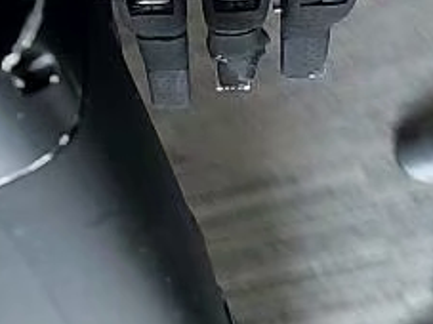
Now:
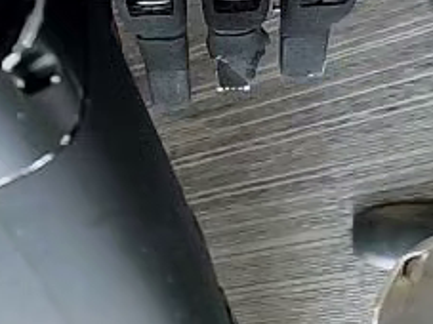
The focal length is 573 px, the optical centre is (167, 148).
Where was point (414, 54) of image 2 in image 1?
out of view
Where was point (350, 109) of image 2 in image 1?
out of view
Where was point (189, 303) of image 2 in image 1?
on the gripper
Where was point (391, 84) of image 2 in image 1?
out of view
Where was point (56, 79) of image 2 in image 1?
on the gripper
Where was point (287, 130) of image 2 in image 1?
out of view
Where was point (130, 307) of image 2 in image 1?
on the gripper
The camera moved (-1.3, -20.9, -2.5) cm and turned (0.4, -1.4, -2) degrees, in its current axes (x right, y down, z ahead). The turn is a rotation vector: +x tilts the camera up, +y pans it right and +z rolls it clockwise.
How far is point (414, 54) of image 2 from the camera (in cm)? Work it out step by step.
In image 1: out of view, so can't triangulate
Depth by eye ≈ 56.6 cm
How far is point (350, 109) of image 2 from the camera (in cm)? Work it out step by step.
In image 1: out of view, so can't triangulate
Depth by eye ≈ 59.4 cm
